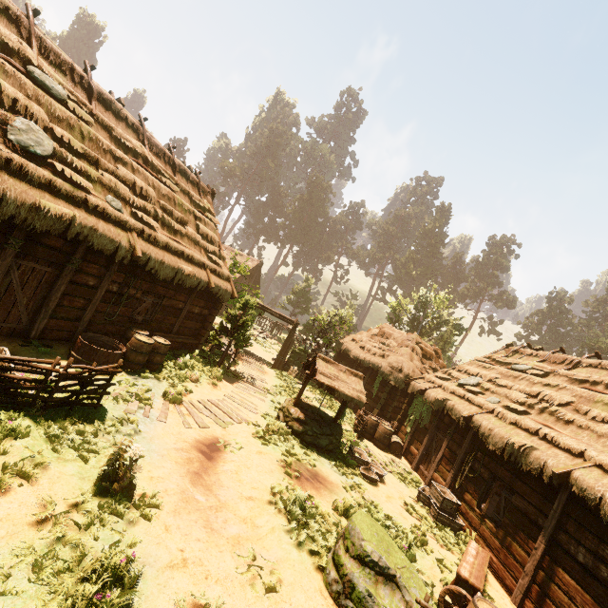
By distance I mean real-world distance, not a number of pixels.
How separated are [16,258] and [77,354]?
275cm

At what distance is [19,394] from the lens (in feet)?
17.5

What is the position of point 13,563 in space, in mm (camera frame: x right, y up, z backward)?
(-3216, -2880, -3369)

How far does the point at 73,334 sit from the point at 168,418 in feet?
13.9

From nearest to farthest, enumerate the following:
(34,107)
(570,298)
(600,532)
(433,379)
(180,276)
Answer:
(600,532)
(34,107)
(180,276)
(433,379)
(570,298)

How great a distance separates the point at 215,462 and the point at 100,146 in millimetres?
9953

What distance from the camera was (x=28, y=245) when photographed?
7422 mm

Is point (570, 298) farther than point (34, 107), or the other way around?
point (570, 298)

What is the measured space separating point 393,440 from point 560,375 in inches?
297

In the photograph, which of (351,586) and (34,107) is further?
(34,107)

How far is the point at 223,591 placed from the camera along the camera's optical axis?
4.37 metres

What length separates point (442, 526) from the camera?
9398mm

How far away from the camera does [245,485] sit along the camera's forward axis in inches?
269

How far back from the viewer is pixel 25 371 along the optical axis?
5289mm

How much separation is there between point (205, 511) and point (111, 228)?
7.84m

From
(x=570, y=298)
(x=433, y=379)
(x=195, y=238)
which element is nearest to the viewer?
(x=195, y=238)

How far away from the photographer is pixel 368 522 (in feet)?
19.2

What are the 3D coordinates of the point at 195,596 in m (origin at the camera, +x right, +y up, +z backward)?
(-1.45, -3.90, -4.05)

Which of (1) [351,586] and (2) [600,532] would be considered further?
(2) [600,532]

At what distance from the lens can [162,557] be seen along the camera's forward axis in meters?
4.42

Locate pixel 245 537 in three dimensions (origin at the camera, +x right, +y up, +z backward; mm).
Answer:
(-1060, -4232, -5516)

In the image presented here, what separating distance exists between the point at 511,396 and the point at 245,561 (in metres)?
11.4

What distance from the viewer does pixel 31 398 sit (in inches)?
229
